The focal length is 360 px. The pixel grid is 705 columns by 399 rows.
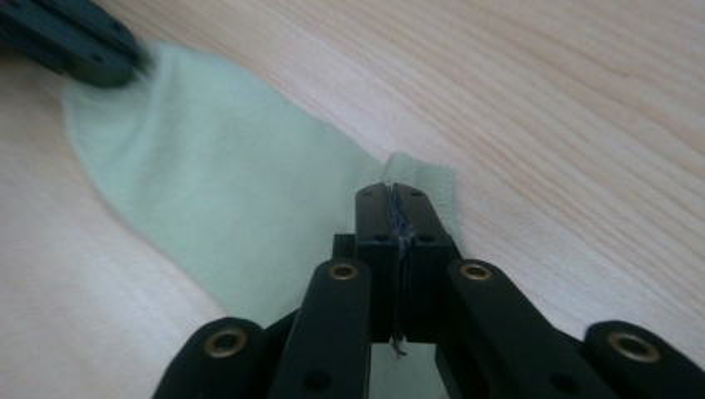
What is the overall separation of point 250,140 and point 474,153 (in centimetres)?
9.1

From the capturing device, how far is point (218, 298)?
124 mm

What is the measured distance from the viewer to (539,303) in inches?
4.87

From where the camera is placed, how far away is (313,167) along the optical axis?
5.19 inches

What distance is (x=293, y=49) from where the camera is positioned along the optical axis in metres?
0.167

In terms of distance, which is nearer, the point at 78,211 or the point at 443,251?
the point at 443,251

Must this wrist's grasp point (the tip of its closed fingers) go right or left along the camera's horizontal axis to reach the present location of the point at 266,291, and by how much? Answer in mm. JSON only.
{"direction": "left", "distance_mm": 37}

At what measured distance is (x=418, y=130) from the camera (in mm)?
150

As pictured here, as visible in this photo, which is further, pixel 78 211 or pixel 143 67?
pixel 143 67

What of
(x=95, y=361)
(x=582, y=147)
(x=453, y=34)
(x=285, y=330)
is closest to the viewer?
(x=285, y=330)

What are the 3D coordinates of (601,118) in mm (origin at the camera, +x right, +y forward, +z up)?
(106, 153, 34)

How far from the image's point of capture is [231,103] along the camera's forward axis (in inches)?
5.97

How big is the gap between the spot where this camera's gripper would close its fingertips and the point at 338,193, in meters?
0.021

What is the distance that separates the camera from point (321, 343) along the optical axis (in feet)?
0.175

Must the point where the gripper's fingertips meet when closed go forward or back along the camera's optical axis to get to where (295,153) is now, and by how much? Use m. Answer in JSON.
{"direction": "forward", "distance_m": 0.027}

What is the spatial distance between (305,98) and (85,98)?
0.095m

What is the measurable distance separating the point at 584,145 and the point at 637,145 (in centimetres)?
2.2

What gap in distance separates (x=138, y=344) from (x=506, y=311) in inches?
4.55

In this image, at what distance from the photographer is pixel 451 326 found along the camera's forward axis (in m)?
0.071

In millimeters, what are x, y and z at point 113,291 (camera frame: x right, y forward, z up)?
(-83, 125, -32)

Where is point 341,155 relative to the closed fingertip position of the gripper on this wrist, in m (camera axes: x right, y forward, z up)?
(-0.013, 0.025, 0.023)

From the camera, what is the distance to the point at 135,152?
14.5cm

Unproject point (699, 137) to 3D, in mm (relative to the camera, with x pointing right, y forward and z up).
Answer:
(145, 150, 26)

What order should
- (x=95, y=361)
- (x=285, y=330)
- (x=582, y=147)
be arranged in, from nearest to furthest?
(x=285, y=330) < (x=95, y=361) < (x=582, y=147)

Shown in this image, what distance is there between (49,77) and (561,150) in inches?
8.83

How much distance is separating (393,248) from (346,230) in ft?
0.136
